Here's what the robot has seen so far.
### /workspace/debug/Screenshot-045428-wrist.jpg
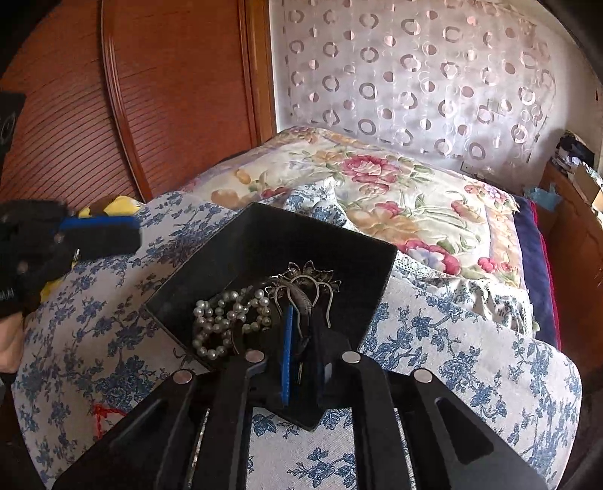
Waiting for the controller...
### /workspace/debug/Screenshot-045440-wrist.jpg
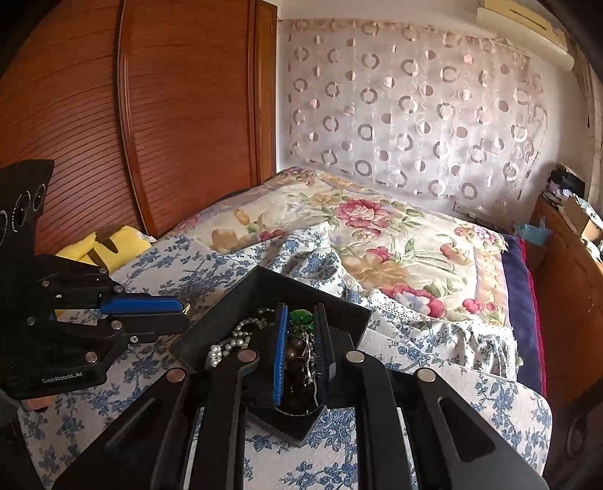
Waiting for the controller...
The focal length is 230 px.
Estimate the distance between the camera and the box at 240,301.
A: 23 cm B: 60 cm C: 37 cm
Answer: A
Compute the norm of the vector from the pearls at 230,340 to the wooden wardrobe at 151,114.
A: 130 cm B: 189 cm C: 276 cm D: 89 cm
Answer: D
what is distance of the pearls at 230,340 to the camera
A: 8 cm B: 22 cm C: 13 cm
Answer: B
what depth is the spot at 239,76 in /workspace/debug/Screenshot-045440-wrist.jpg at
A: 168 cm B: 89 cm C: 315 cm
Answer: B
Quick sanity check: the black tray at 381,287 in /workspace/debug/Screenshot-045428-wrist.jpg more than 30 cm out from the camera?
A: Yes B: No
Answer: B
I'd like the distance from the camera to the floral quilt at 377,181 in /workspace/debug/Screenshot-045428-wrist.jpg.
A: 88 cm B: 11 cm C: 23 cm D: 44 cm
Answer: A
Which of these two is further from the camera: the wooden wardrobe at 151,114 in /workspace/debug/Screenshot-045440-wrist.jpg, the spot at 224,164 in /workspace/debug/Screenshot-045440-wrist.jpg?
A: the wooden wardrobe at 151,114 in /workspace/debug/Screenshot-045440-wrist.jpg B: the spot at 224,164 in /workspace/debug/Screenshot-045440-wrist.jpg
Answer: B
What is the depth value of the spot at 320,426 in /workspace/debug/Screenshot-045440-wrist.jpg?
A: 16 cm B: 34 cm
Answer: A
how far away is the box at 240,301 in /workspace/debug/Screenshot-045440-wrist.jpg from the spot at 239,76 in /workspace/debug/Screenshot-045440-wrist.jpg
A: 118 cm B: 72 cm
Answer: A
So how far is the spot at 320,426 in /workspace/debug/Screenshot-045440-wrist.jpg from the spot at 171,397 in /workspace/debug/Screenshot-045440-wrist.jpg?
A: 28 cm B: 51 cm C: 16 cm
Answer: C
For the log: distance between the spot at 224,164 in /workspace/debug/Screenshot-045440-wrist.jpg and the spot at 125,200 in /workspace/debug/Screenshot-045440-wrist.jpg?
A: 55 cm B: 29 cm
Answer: A
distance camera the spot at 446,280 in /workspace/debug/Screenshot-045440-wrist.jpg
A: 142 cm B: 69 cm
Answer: B
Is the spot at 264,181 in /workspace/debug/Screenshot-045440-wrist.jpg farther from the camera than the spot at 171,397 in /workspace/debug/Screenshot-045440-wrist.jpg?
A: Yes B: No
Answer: A
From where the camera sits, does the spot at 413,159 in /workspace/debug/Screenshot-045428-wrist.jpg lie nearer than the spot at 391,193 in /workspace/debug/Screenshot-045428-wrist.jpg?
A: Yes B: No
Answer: B
